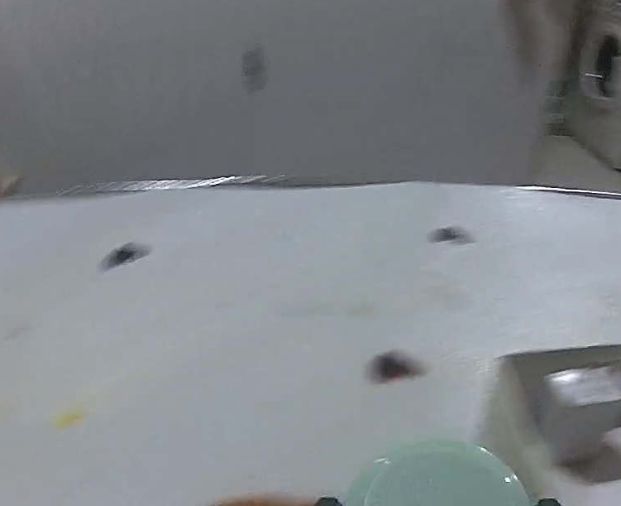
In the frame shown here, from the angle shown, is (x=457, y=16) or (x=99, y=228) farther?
(x=457, y=16)

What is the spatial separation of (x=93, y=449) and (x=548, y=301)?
1.038 feet

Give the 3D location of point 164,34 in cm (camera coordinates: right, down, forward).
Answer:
(-27.2, -39.4, 104.2)

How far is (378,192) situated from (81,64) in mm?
760

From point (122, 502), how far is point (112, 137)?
96.0 centimetres

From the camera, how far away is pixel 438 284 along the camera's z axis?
431 mm

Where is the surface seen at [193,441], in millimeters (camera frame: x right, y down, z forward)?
(-63, 94, 304)

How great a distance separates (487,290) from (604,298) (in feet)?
0.308

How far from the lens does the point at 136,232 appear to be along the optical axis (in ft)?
1.592

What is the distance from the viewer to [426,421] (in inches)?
12.50

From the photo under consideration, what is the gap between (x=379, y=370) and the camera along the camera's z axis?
35.3 cm

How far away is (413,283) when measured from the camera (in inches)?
16.99

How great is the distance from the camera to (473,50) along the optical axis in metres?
1.091

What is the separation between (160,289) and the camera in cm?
41.9

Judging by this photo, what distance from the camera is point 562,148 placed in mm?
2816

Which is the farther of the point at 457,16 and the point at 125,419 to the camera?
the point at 457,16

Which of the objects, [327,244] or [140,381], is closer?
[140,381]
